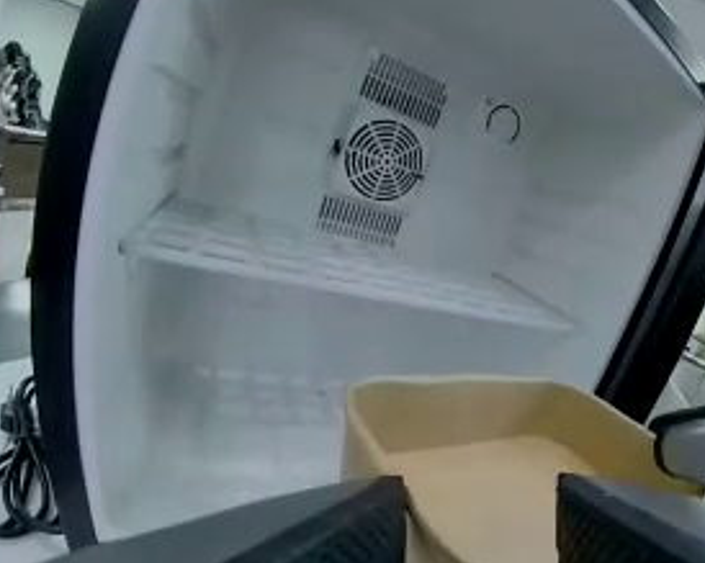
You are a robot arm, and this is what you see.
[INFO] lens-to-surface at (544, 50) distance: 28.2 cm.
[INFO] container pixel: (497, 474)
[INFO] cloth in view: False.
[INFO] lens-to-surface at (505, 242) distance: 44.1 cm.
